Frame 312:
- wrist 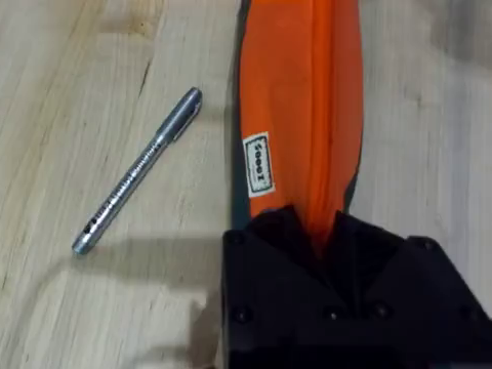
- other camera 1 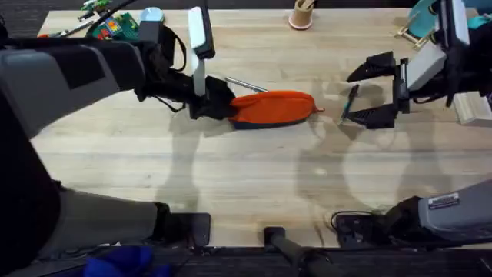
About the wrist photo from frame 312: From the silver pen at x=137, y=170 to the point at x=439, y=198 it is 21.7 cm.
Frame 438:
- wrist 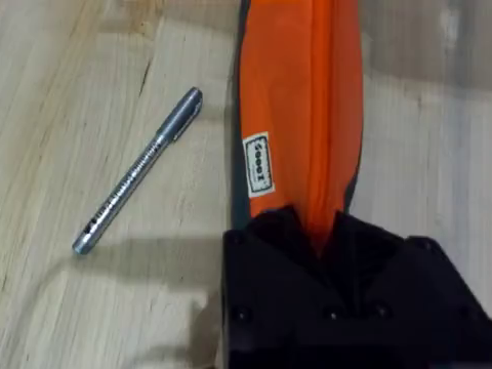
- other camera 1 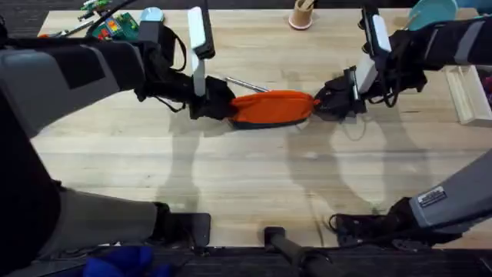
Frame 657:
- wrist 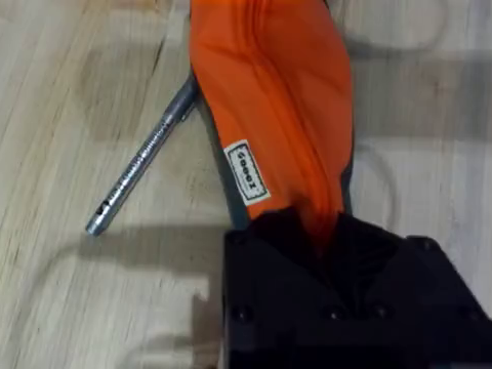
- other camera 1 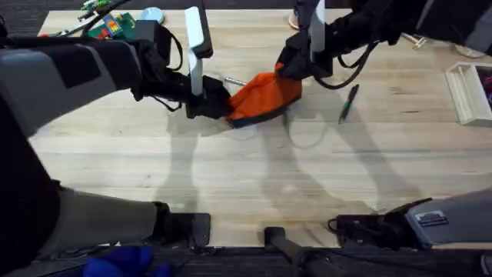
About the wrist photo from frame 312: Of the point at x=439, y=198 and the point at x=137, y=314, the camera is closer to the point at x=137, y=314.
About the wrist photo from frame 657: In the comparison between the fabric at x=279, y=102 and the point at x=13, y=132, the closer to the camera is the fabric at x=279, y=102.
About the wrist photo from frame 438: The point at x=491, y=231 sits 27.8 cm from the camera.
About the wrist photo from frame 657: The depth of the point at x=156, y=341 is 23.4 cm.
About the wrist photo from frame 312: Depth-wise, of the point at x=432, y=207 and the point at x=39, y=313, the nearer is the point at x=39, y=313.
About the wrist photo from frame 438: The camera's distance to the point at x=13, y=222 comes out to 24.3 cm.
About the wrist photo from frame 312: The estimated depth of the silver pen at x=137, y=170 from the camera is 25.5 cm.
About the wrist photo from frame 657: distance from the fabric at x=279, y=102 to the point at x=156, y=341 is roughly 16.7 cm
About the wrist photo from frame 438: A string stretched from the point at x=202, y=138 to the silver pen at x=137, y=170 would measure 5.3 cm.
